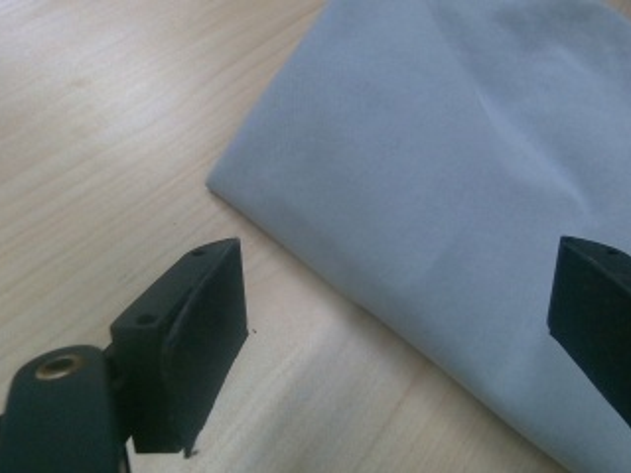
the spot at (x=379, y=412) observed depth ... 0.143 metres
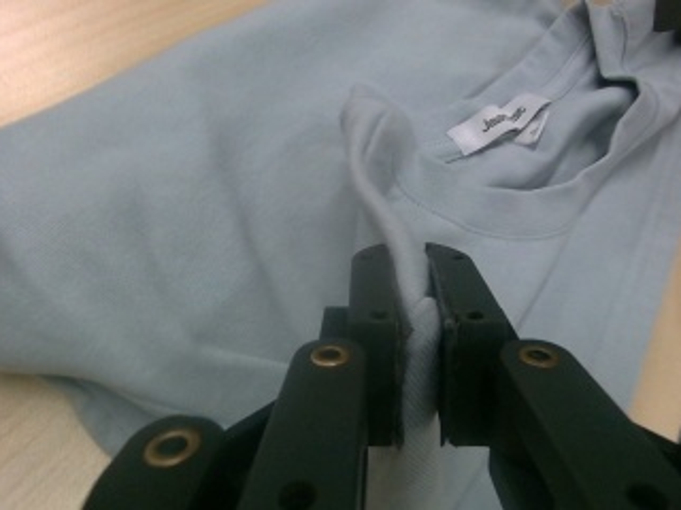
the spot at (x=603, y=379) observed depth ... 0.160 metres
